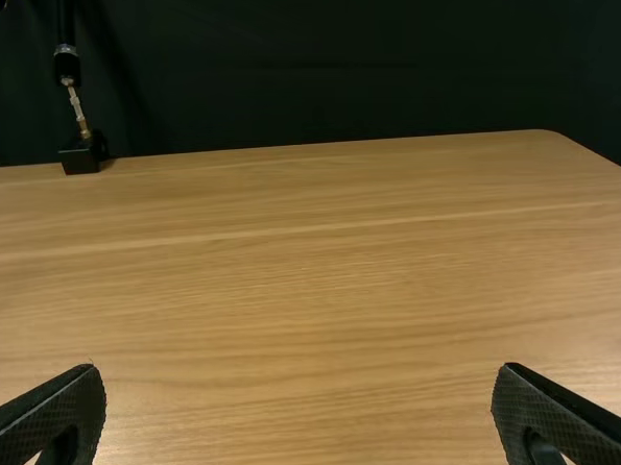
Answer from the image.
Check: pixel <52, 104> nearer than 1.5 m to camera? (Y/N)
Y.
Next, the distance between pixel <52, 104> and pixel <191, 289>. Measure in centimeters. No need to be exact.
48 cm or so.
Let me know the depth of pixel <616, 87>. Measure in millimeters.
677 mm.
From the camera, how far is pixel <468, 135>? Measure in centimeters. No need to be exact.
Estimated at 63 cm.
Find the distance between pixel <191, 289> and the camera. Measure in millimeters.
About 342 mm.
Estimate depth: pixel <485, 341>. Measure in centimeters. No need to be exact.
Approximately 29 cm.
